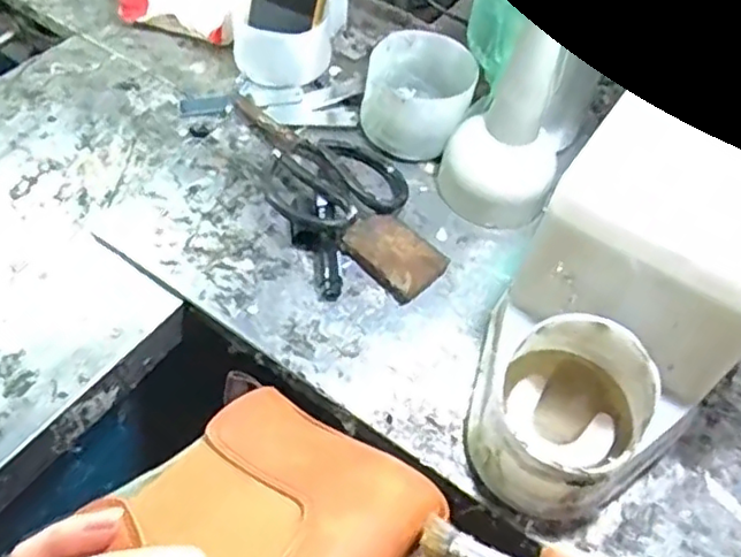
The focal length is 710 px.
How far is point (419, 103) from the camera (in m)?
0.556
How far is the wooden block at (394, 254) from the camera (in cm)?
52.4
